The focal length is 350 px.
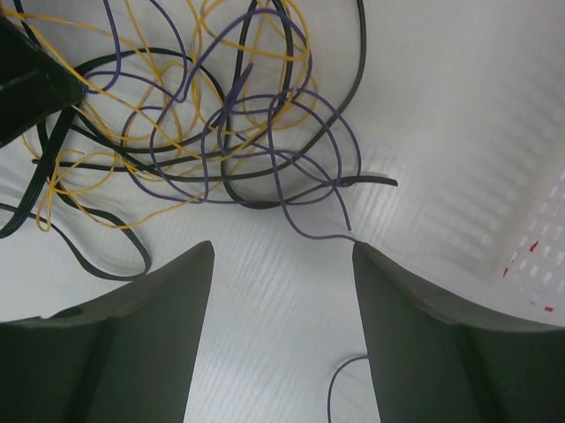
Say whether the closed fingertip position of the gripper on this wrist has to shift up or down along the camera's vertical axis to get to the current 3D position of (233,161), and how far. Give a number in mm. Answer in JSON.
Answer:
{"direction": "up", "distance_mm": 49}

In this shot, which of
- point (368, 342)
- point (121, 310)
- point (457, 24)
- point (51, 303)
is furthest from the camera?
point (51, 303)

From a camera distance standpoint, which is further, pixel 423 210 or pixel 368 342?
pixel 423 210

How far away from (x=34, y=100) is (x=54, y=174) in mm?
63

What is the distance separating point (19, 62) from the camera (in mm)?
173

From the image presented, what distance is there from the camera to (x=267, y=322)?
24.7 cm

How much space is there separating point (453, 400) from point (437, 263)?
0.588 ft

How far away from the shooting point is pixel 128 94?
0.731 ft

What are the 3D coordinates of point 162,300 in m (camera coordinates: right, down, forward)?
(-0.033, 0.024, 0.091)

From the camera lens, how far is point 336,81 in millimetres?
220

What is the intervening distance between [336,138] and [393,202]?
0.182 ft

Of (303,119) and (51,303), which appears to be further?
(51,303)

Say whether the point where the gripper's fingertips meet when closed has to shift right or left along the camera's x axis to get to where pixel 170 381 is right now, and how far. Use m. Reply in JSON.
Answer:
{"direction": "left", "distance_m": 0.032}

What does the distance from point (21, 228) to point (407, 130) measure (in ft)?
0.888

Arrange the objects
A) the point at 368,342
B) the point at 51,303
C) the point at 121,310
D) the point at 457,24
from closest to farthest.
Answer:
the point at 121,310, the point at 368,342, the point at 457,24, the point at 51,303

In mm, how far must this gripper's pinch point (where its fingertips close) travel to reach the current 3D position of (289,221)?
83

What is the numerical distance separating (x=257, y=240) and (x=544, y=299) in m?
0.193

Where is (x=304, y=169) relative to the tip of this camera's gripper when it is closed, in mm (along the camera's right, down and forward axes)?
(12, -44, 78)

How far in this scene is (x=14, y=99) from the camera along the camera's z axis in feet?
0.564

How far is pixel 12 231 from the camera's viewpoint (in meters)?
0.233

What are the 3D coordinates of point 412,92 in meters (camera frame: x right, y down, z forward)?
(0.078, -0.074, 0.219)

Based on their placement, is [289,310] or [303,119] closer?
[303,119]

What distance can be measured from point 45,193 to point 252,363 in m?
0.188

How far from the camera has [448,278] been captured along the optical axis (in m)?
0.234

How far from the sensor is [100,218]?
23.5 cm

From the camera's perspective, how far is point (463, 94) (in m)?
0.217

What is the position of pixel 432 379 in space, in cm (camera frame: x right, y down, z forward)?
(3.0, 3.5, 7.1)
